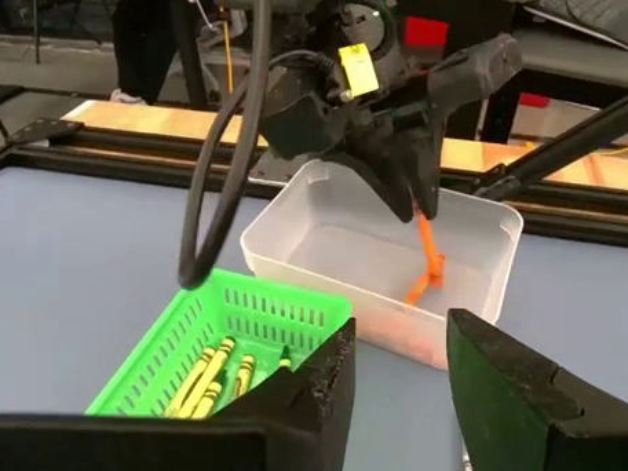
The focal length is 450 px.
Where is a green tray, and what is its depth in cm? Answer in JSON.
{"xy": [273, 316], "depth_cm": 31.2}
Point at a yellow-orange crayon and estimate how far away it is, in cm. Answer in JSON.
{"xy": [245, 369], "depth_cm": 30.3}
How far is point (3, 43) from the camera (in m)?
3.06
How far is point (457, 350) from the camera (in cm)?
9.3
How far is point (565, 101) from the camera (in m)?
0.64
